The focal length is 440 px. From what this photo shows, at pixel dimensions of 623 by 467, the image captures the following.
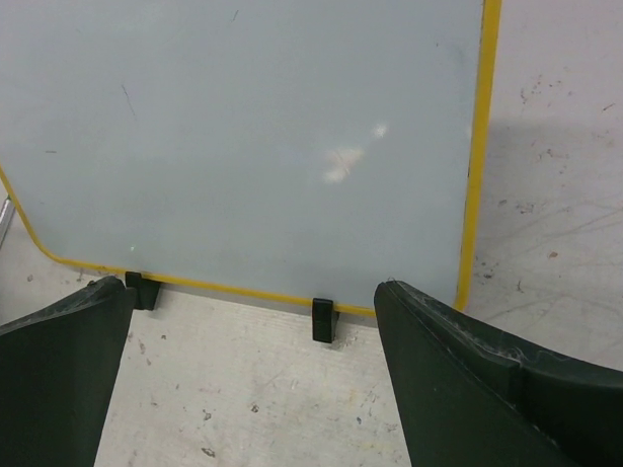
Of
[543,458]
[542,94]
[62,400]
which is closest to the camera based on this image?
[543,458]

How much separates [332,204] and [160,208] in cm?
12.2

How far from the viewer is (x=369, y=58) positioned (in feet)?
0.648

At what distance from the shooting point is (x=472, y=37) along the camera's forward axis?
18.2 cm

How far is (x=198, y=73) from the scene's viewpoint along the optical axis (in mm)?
226

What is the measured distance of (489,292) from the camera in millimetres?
296

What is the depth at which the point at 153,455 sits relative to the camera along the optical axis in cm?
30.8

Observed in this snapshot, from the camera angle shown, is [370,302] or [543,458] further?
[370,302]

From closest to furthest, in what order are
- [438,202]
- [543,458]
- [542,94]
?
1. [543,458]
2. [438,202]
3. [542,94]

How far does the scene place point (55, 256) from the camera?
0.365 metres

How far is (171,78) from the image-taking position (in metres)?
0.232

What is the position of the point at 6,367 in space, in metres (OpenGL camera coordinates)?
(-0.053, -0.023, -0.070)

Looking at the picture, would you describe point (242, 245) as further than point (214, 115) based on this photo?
Yes

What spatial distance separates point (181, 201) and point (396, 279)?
14.2 cm

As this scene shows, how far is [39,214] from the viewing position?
13.33 inches

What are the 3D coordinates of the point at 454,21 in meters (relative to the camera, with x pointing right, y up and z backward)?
(0.056, 0.084, -0.180)

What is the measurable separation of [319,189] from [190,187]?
0.085m

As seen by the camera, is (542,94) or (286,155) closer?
(286,155)

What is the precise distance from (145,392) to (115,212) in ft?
0.462

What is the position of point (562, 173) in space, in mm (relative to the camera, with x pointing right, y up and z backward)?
(166, 40, -311)

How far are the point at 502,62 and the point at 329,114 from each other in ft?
0.668

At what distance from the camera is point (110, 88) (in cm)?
24.7

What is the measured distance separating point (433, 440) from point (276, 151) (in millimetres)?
168
